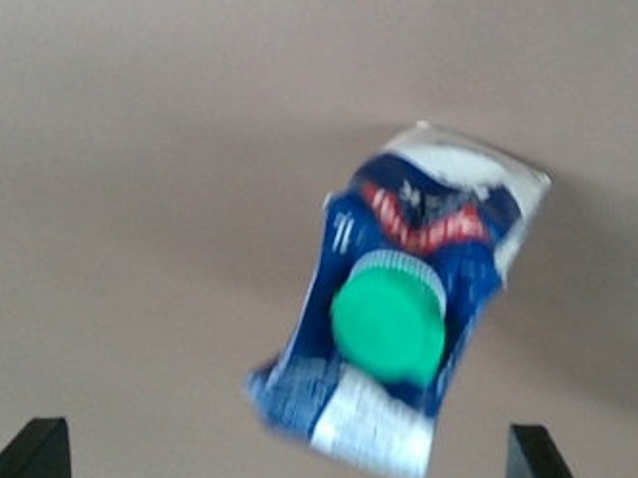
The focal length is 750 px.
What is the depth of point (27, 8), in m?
0.47
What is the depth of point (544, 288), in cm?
39.5
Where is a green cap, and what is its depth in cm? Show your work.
Pixel: (389, 331)
Endpoints: (388, 250), (388, 381)
Apparent size = 381 - 250 = 131 px
Real size ≈ 4.0 cm
Distance = focal length × real size / apparent size = 750 × 4.0 / 131 = 22.9 cm
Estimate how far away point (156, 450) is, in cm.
49.7
